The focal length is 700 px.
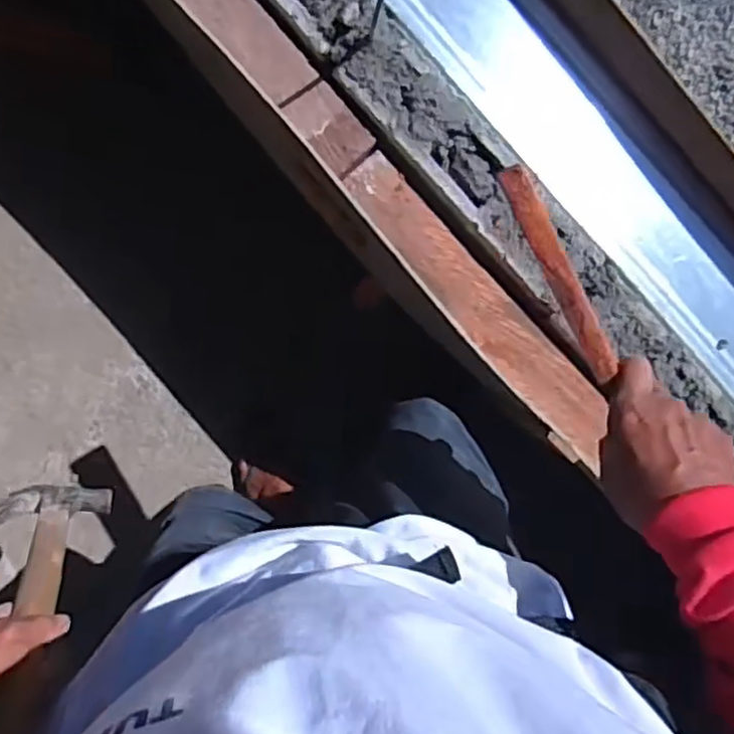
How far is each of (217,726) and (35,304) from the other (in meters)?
1.067

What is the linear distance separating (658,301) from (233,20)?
61.9 cm

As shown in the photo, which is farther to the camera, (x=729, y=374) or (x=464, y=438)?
(x=729, y=374)

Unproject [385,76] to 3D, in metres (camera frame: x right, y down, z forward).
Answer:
(0.022, -0.345, 0.805)

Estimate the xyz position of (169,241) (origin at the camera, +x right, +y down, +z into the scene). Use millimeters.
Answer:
(-348, -221, 1192)

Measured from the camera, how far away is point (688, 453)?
45.5 cm

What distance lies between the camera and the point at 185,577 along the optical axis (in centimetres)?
52.7

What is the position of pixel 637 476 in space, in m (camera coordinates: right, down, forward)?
(0.168, 0.066, 0.456)

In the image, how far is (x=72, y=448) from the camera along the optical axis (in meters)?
1.198

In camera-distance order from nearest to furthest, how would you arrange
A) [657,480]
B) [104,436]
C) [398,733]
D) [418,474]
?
[398,733]
[657,480]
[418,474]
[104,436]

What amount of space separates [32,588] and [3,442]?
650mm

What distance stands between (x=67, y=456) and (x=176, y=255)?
0.396 metres

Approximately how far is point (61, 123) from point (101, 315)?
0.327m

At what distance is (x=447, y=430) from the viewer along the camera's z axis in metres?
0.742

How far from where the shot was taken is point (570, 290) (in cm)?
48.6

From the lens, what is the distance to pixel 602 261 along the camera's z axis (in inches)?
33.49

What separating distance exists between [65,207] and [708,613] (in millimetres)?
1078

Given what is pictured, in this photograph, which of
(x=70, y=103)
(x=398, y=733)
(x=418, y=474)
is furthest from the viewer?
(x=70, y=103)

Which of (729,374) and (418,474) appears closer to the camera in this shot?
(418,474)

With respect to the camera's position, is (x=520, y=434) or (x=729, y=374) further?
(x=520, y=434)

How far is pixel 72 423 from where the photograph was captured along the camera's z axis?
46.88 inches

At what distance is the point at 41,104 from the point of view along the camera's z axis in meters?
1.062

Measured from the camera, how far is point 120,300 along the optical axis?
119.6cm
